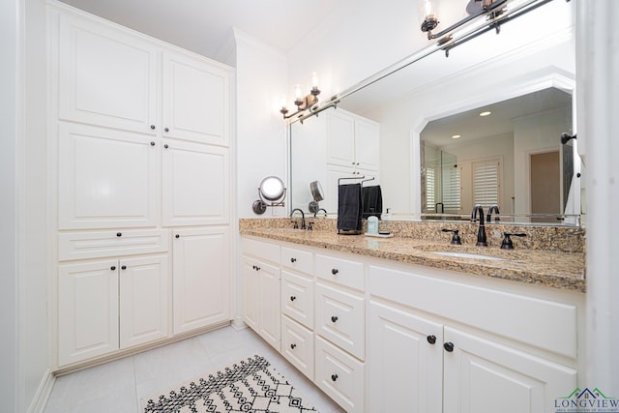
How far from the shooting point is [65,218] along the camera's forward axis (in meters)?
1.52

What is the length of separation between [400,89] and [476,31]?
459 mm

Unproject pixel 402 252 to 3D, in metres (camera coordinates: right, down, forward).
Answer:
(0.38, 0.19, 0.98)

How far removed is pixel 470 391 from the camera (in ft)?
2.55

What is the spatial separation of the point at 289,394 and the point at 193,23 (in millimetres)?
2954

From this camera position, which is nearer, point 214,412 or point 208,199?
point 214,412

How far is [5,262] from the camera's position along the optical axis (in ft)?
3.45

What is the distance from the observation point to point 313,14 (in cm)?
207

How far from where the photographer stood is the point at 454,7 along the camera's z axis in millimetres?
1323

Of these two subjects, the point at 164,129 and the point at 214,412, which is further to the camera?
the point at 164,129

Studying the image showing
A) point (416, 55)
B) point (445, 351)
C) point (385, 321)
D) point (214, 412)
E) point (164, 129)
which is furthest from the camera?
point (164, 129)

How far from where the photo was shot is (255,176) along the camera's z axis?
7.62 feet

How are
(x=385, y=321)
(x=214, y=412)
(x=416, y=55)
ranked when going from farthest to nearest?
(x=416, y=55), (x=214, y=412), (x=385, y=321)

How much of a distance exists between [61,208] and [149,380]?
3.96ft

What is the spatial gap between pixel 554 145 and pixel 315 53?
1.93 metres

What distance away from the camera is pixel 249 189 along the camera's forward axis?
7.43ft

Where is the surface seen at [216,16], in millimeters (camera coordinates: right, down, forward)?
(-803, -1630, 2080)

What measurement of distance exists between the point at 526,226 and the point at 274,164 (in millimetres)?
1989

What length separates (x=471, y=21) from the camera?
4.11 ft

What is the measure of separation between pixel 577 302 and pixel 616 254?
8.2 inches

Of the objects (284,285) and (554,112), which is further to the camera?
(284,285)

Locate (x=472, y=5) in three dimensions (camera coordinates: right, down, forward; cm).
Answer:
(84, -104, 125)

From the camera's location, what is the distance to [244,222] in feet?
7.15
